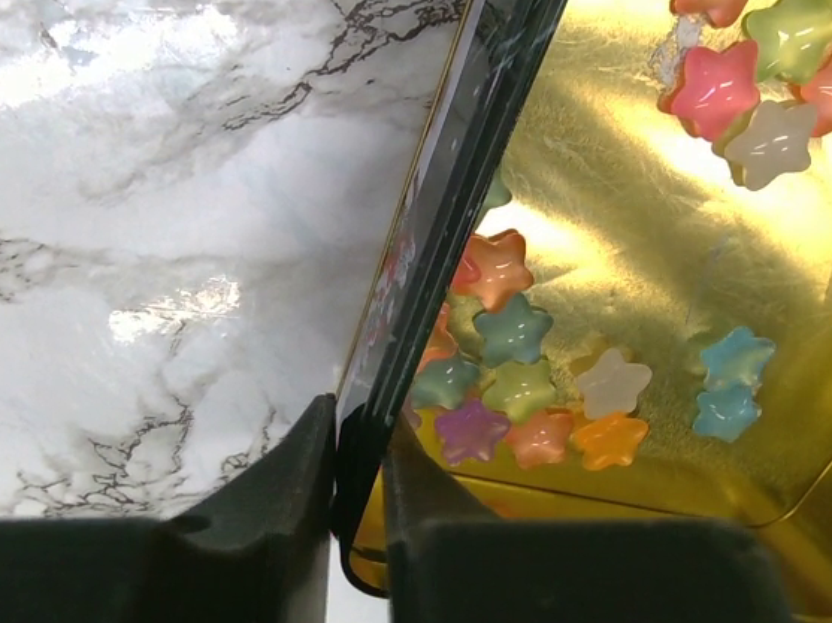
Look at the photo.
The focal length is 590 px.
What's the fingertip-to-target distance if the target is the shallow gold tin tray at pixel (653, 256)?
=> 0.086 m
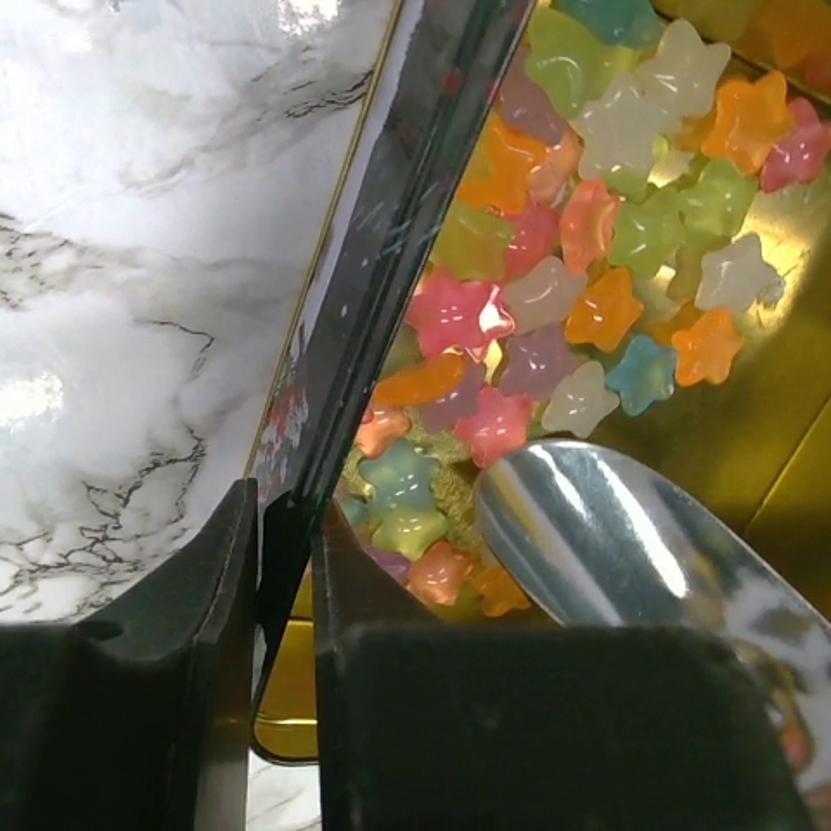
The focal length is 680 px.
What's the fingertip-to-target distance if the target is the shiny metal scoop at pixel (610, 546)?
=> 0.087 m
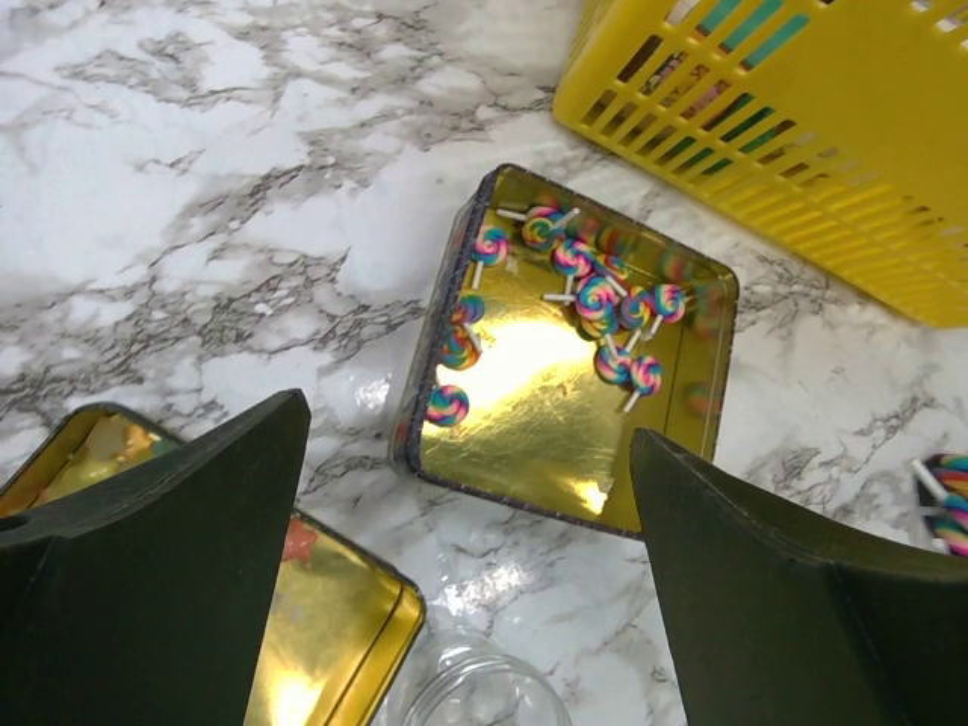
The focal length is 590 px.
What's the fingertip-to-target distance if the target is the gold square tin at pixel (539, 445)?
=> 0.208 m
